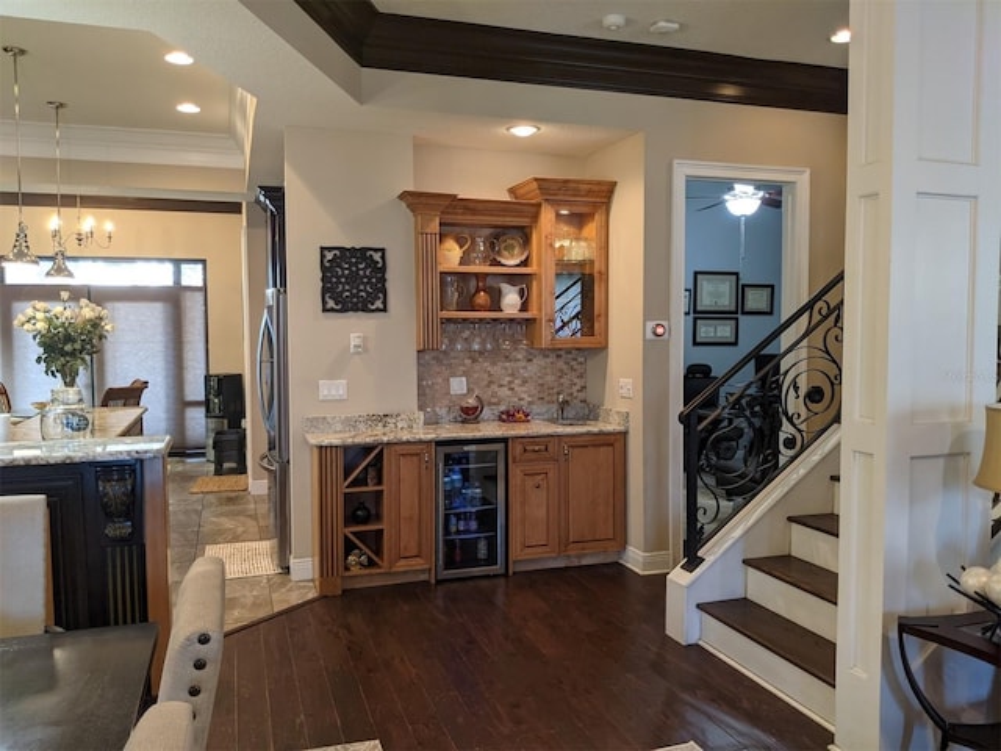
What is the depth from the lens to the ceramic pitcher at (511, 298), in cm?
505.9
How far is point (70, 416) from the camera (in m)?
3.936
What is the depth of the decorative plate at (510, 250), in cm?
510.5
